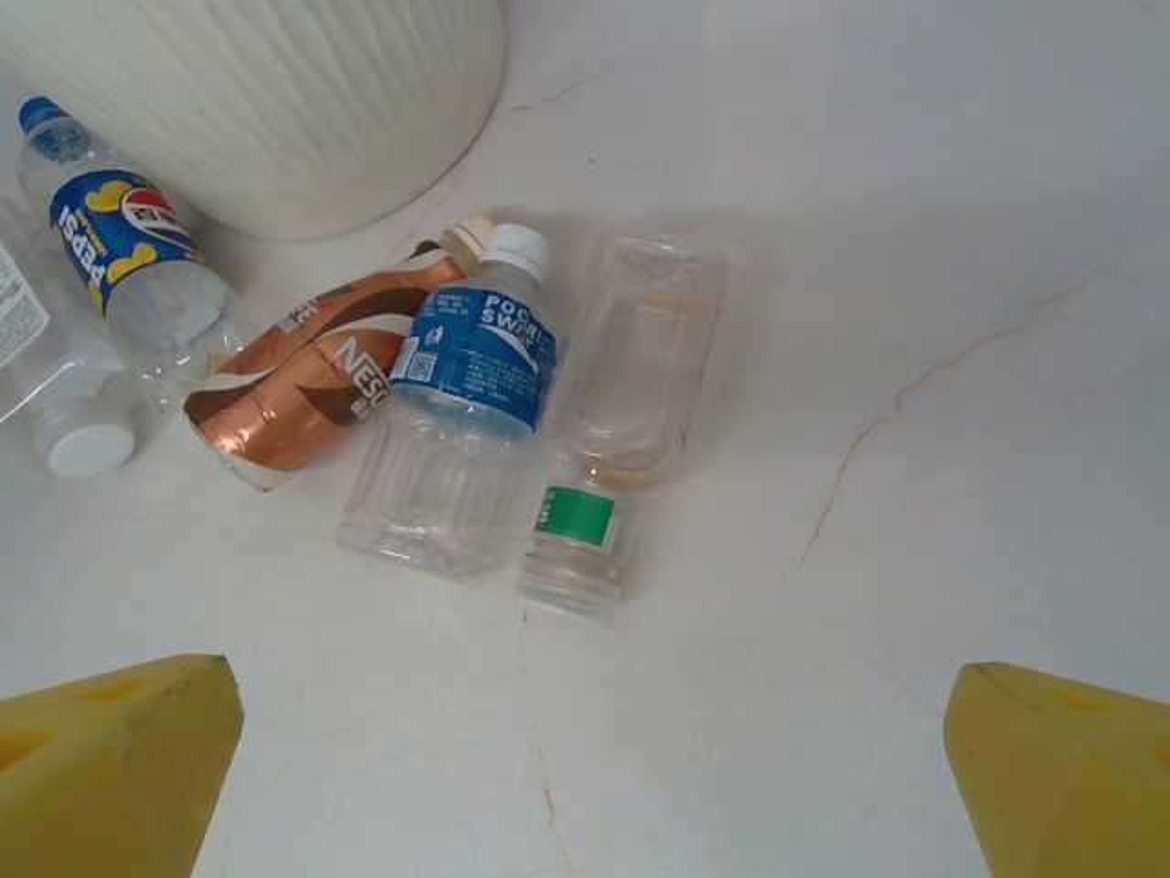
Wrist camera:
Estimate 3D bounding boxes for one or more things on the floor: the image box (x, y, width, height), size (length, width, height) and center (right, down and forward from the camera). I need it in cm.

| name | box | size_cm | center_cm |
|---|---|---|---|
| clear plastic tray | [517, 227, 209, 395] | [18.8, 6.5, 4.7] | [1.4, -1.9, 31.4] |
| clear bottle white cap | [33, 399, 102, 80] | [4.1, 2.9, 3.7] | [-24.6, 0.1, 35.8] |

